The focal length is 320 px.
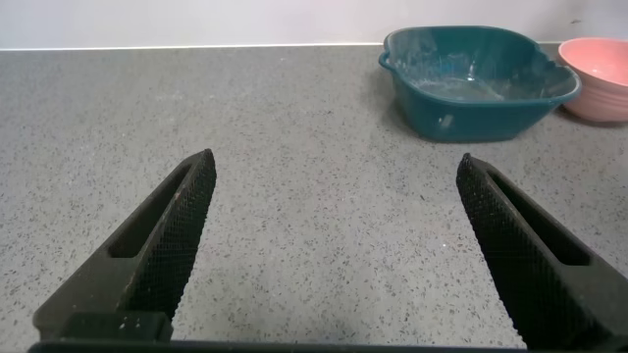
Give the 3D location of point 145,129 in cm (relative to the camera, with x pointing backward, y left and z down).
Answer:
(-43.0, 22.1, -6.2)

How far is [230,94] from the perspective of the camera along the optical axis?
0.49m

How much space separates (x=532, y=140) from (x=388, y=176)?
209 millimetres

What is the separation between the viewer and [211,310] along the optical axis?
0.26 meters

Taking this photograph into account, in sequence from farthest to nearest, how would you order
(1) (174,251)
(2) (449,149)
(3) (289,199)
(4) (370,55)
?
(4) (370,55)
(2) (449,149)
(3) (289,199)
(1) (174,251)

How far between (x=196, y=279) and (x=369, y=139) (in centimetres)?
26.1

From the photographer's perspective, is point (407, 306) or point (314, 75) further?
point (314, 75)

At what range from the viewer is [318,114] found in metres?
0.45

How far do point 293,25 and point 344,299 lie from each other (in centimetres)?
50.4

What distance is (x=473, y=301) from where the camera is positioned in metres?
0.26

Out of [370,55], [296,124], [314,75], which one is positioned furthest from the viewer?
[370,55]

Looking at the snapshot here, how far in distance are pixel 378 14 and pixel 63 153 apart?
547 mm

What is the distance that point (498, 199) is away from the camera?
0.312 ft

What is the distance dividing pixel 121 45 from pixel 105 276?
0.67 meters

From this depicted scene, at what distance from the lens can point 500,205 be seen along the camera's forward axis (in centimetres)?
9.4

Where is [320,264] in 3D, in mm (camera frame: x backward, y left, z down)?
(-288, -11, 81)

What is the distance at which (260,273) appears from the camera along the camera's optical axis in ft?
0.93

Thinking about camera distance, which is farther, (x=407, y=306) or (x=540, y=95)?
(x=540, y=95)

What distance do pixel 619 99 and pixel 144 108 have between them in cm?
62.5

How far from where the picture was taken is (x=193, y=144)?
16.03 inches

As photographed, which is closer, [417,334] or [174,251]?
[174,251]

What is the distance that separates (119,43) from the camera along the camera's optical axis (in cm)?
59.8

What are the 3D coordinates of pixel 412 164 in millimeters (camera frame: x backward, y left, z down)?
(-378, -125, -13)
